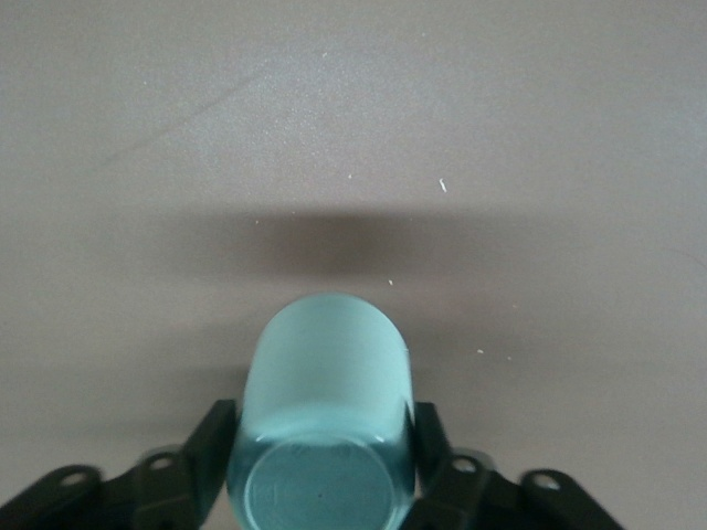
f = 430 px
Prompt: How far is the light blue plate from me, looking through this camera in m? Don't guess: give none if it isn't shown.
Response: none

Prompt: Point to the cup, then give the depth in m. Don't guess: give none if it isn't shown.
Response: x=323, y=424, 0.12 m

